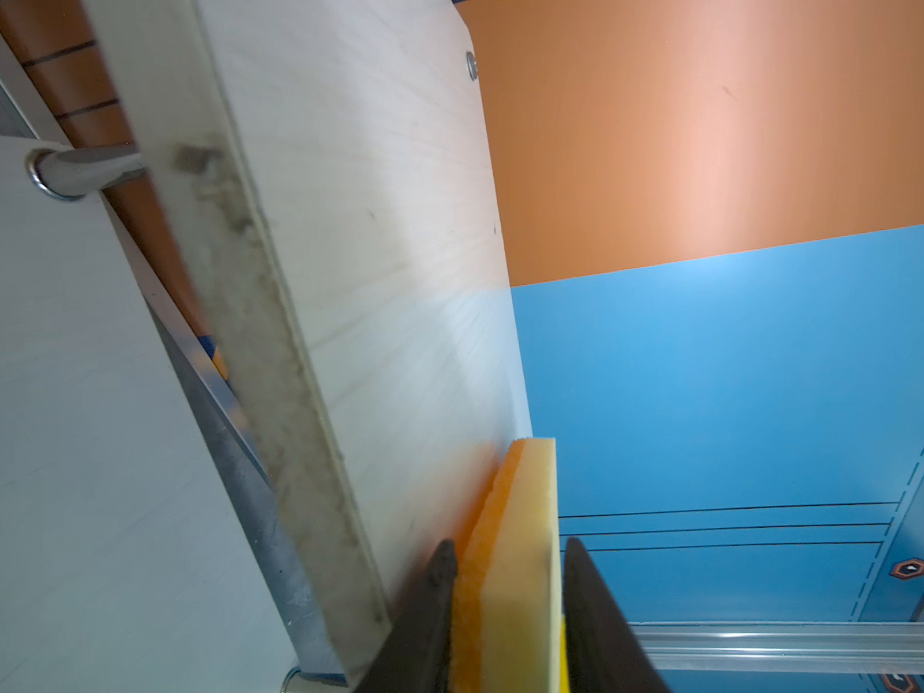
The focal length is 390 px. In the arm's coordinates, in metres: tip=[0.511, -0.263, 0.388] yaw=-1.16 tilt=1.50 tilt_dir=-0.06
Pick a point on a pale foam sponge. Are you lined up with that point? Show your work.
Pale foam sponge: at (506, 610)
Where the gripper would land if lowered vertically: (511, 560)
Offset right in the picture: about -0.018 m
Offset up in the picture: about -0.011 m
Picture right, in the arm's axes = (cos(yaw), sin(yaw)) = (cos(-1.16), sin(-1.16)) = (0.399, -0.917)
Picture up, in the arm's axes = (-sin(yaw), cos(yaw)) = (0.917, 0.399)
Move = offset right * picture right + offset up * picture up = -0.018 * (0.399, -0.917) + (-0.011) * (0.917, 0.399) = (-0.017, 0.012) m
Goal = tip + move = (0.511, -0.263) + (-0.017, 0.012) = (0.494, -0.251) m
Length of the move = sqrt((-0.017)^2 + 0.012^2) = 0.021 m
Lined up (within 0.02 m)? 0.021 >= 0.02, so no
